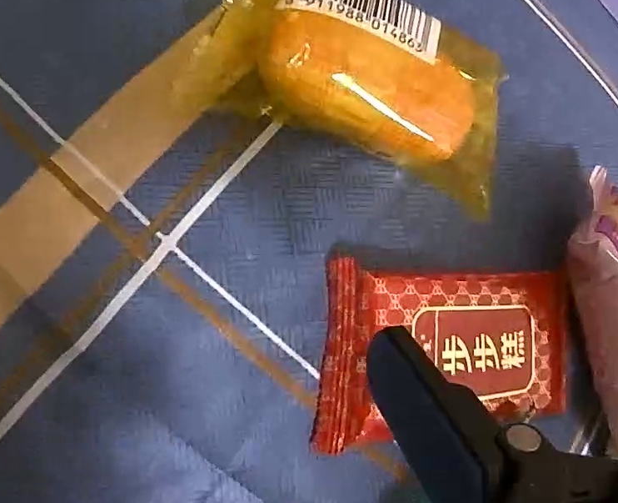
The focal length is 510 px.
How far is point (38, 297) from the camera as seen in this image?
13.1cm

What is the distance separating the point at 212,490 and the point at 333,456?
40 mm

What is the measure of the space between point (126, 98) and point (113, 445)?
108 millimetres

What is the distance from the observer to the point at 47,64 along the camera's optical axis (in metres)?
0.142

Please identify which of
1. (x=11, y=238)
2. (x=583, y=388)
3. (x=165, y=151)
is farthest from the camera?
(x=583, y=388)

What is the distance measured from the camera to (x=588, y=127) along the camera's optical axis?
9.31 inches

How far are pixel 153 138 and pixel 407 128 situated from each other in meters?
0.080

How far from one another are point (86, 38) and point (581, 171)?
0.228 meters

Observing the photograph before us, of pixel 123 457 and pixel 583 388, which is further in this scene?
pixel 583 388

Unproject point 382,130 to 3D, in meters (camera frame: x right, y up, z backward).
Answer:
(0.024, 0.036, -0.154)

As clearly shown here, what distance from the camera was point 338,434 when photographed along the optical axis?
155 millimetres

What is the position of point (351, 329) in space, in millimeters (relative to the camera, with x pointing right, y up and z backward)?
(14, -24, -159)

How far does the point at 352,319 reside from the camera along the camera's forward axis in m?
0.160

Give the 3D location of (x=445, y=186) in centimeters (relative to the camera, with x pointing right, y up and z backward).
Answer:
(5.0, 2.2, -17.9)

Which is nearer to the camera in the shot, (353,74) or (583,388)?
(353,74)

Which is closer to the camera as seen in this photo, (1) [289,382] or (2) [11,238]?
(2) [11,238]

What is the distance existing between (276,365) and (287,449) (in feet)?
0.089

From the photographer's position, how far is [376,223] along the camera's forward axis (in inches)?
6.94

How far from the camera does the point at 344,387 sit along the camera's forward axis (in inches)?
6.19

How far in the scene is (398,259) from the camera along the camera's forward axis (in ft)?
0.581

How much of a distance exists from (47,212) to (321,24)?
0.098 m

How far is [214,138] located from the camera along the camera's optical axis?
0.160 metres

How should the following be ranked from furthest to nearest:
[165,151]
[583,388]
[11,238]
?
[583,388] → [165,151] → [11,238]
